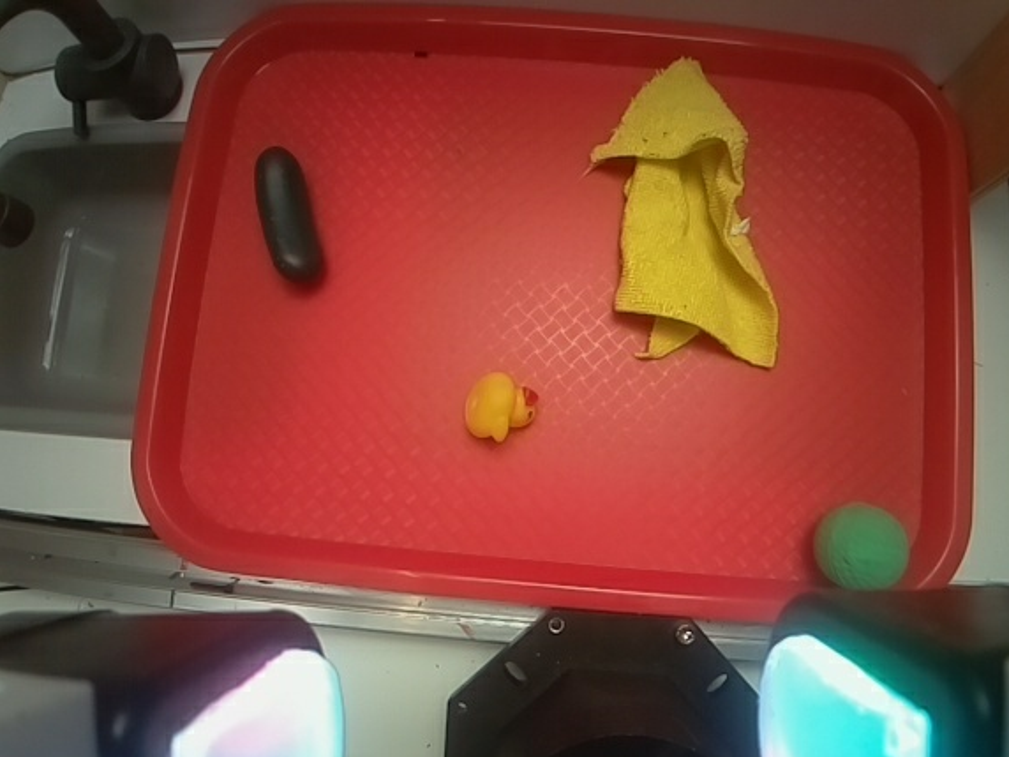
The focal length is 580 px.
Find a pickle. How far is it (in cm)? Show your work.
Pixel: (288, 212)
Opposite edges: (271, 149), (302, 285)
Size in the image = sqrt((302 - 271)^2 + (285 - 149)^2) = 139 px
Actual size: about 7.3 cm
Depth = focal length * actual size / size in the image = 580 * 7.3 / 139 = 30.5 cm
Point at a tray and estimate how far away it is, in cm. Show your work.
Pixel: (528, 576)
Opposite edges: (158, 274), (970, 345)
Size in the image = sqrt((970 - 158)^2 + (345 - 274)^2) = 815 px
Actual size: about 43.2 cm
Depth = focal length * actual size / size in the image = 580 * 43.2 / 815 = 30.7 cm
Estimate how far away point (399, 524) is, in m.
0.299
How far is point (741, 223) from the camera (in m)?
0.296
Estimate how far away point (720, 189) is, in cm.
29.1
